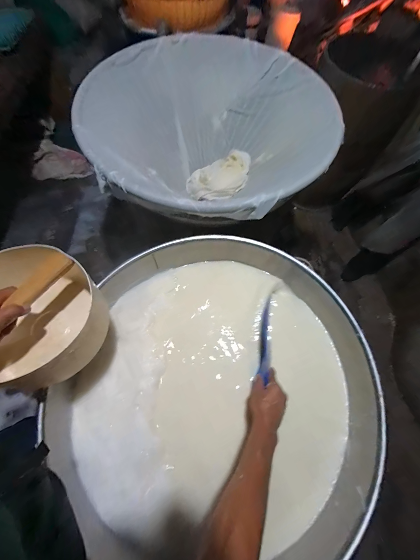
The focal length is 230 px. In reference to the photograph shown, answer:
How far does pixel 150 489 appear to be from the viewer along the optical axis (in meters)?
0.542

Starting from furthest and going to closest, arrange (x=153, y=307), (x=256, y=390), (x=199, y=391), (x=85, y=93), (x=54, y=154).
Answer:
(x=54, y=154), (x=85, y=93), (x=153, y=307), (x=199, y=391), (x=256, y=390)

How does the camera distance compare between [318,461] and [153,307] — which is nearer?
[318,461]

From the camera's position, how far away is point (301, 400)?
715mm

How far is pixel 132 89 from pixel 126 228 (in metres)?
0.970

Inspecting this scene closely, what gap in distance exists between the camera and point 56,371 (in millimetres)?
446

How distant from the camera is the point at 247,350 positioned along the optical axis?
2.312 feet

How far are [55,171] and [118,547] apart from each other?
2.287 meters

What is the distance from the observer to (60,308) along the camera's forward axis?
0.589m

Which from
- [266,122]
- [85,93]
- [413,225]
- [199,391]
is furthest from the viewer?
[413,225]

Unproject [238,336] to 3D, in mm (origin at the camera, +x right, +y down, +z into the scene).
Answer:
(91, 177, 727)

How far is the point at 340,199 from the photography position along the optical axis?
1.486m

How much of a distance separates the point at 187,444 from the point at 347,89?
167.1cm

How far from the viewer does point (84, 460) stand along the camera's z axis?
0.554m

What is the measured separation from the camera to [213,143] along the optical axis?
3.700 ft

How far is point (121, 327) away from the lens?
724 mm

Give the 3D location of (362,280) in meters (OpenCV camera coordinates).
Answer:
(1.019, 0.001, 1.539)

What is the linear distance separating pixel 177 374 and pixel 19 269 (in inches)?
18.37

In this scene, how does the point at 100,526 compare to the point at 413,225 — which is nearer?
the point at 100,526

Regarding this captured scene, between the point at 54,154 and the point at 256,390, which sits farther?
the point at 54,154

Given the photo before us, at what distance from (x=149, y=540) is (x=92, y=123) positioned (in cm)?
125.9

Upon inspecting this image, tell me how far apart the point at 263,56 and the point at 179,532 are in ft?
5.187

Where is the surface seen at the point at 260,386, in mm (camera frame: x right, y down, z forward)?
(127, 268, 578)
